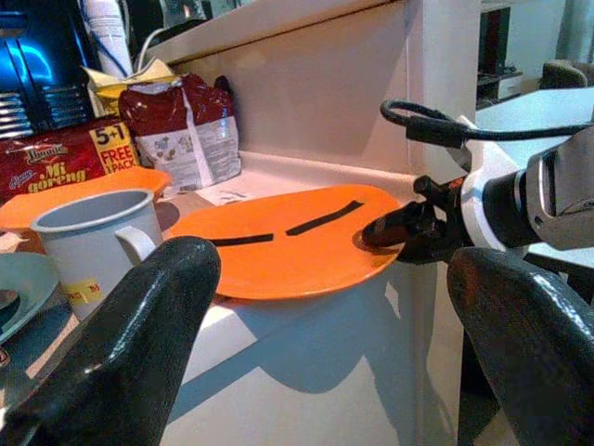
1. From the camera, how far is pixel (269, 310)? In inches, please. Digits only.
11.2
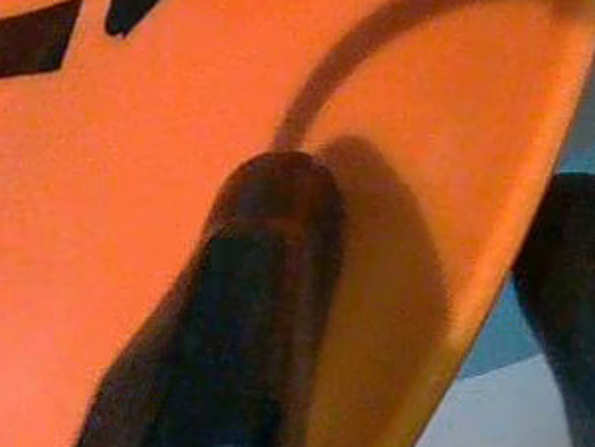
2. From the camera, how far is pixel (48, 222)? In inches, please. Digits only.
6.2
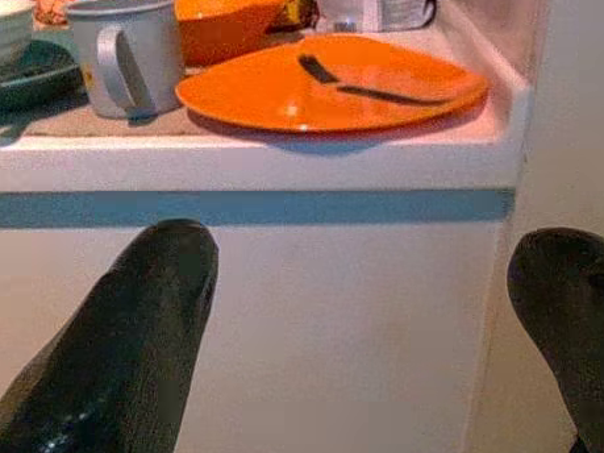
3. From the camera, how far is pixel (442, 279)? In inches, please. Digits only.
15.3
